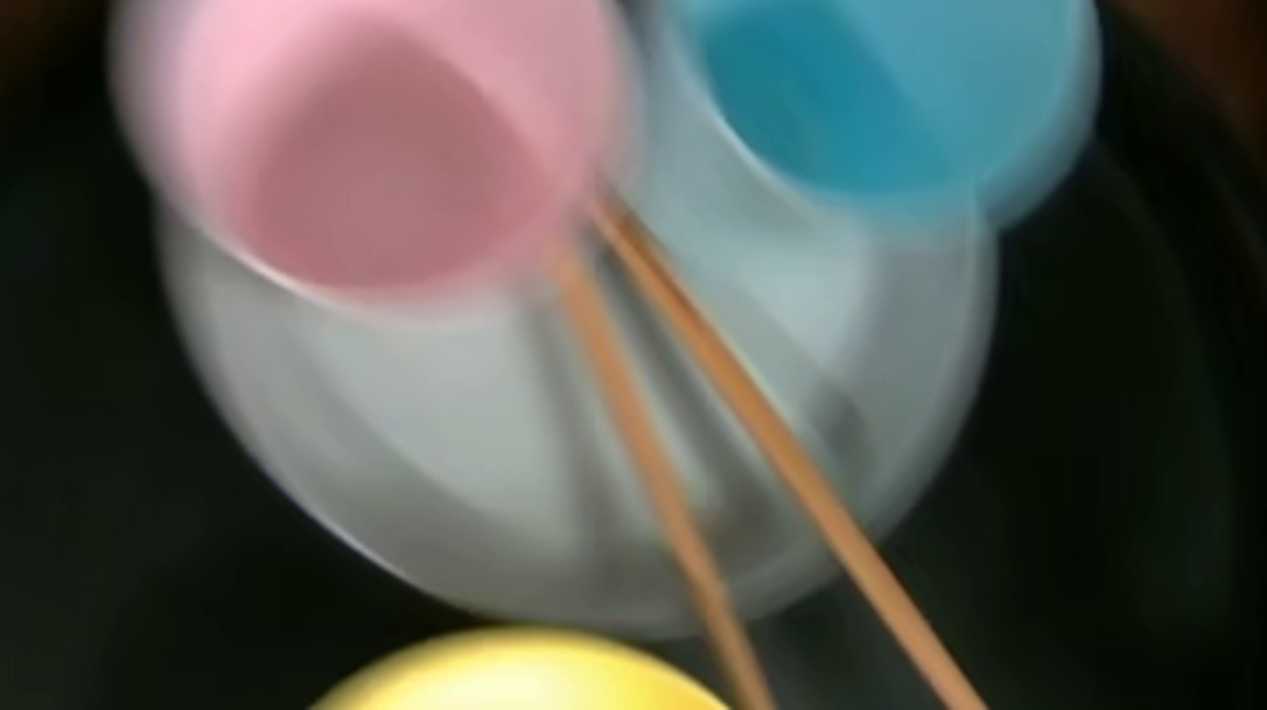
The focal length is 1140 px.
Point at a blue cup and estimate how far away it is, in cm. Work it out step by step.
Location: (876, 43)
Edge pixels: (656, 29), (1097, 29)
Size in pixels = 1097 - 656 = 441 px
Actual size ≈ 8.1 cm
Depth = focal length × actual size / size in pixels = 1140 × 8.1 / 441 = 20.9 cm
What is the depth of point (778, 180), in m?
0.198
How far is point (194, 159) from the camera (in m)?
0.189
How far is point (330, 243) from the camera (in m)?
0.195
